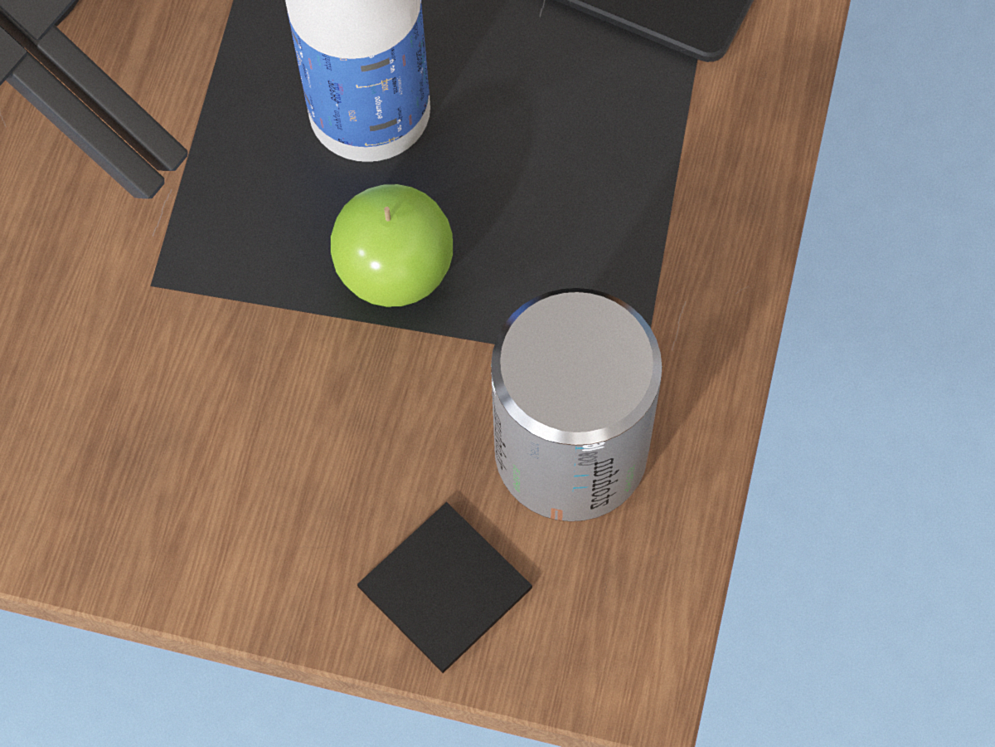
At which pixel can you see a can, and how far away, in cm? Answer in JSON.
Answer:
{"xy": [574, 402], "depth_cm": 80.9}

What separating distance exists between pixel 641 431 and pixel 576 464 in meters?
0.032

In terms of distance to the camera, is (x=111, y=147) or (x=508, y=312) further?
(x=508, y=312)

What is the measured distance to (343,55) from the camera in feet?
2.919

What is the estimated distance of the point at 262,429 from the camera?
3.032 ft

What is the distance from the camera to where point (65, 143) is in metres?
0.989

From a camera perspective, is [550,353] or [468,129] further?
[468,129]

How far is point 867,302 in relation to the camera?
5.289 ft

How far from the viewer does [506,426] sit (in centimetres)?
83.0

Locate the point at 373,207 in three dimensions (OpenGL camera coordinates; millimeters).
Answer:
(-60, 80, -910)

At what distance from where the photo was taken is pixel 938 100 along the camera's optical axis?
5.543ft

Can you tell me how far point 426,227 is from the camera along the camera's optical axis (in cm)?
90.9

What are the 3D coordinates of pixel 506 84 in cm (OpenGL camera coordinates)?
(0.5, 15.3, -99.9)

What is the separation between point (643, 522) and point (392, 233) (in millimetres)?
182

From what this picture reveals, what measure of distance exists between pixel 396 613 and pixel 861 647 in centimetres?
70.6

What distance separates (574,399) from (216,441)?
205mm

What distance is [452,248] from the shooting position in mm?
927

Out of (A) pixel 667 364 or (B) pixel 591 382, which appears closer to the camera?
(B) pixel 591 382
